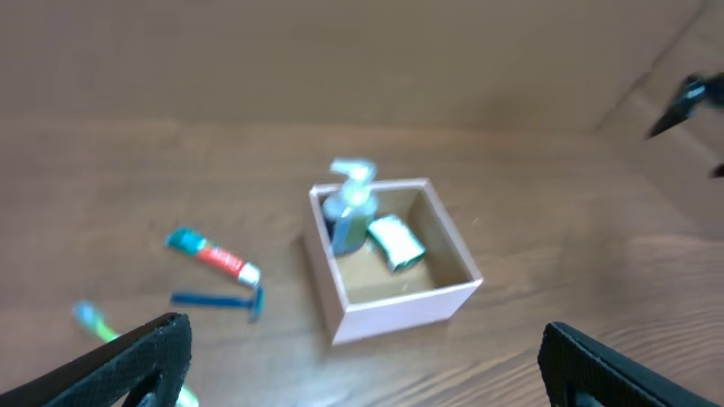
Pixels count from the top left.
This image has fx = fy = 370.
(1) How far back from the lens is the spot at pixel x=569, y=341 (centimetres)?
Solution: 8.1 cm.
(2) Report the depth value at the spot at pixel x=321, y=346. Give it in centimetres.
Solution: 47.6 cm.
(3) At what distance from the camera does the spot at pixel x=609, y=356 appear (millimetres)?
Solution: 71 mm.
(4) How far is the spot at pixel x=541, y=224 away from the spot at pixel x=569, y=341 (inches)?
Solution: 28.4 in.
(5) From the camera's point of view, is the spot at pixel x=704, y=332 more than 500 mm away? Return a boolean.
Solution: True
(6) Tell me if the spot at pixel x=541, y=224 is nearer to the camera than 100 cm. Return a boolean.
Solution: True
